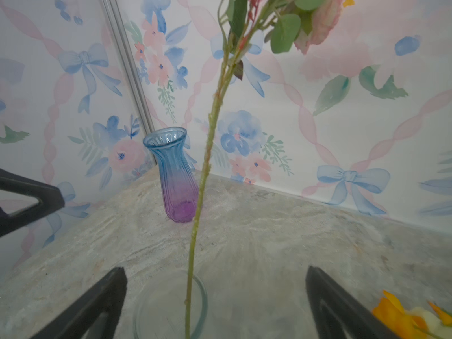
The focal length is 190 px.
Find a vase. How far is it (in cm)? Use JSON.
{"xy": [177, 193], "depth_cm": 47.2}
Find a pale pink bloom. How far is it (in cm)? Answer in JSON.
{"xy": [154, 38], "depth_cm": 57.3}
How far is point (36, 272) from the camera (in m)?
0.45
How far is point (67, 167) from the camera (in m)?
0.57
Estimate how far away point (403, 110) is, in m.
0.36
